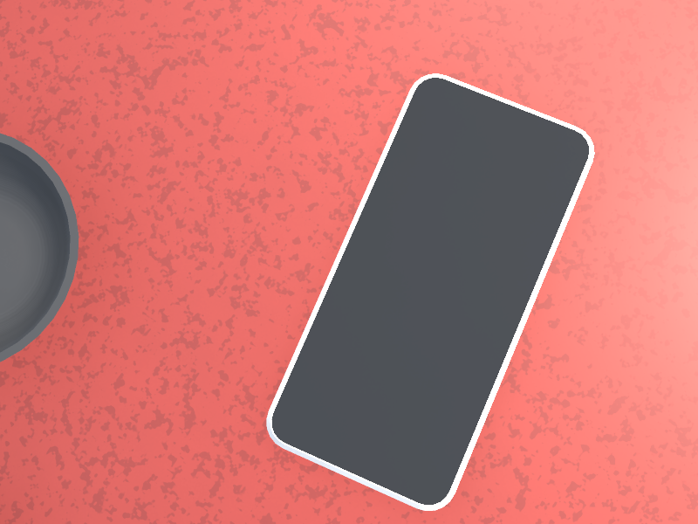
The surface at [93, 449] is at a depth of 38.7 centimetres.
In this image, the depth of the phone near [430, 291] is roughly 37.9 centimetres.
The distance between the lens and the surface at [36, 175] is 38.7 centimetres.
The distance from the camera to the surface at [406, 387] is 37.4 centimetres.
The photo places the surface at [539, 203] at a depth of 38.1 centimetres.
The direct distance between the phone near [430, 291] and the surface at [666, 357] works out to 8.4 centimetres.
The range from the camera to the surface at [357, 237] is 38.4 centimetres.
